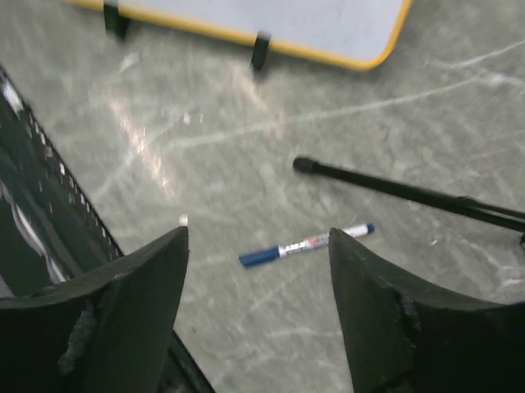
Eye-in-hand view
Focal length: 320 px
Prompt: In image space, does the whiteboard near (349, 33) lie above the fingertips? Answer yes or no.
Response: yes

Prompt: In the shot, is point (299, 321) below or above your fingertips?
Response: below

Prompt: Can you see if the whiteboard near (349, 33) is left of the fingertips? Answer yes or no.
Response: no

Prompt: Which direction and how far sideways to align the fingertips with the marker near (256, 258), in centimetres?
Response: left by 0.8

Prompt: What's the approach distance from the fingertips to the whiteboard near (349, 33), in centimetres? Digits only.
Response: 22.2

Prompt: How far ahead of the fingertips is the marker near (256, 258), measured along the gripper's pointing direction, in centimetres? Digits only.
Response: 8.0

